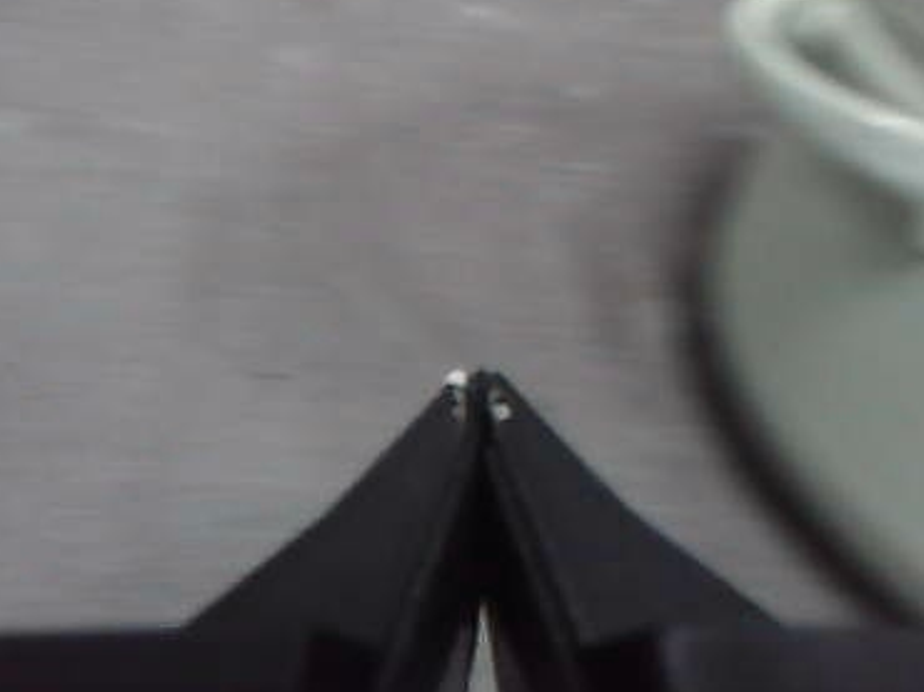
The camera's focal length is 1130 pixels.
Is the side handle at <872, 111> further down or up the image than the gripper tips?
The side handle at <872, 111> is further up in the image.
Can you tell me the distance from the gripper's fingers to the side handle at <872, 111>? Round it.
The side handle at <872, 111> is 5 in away.
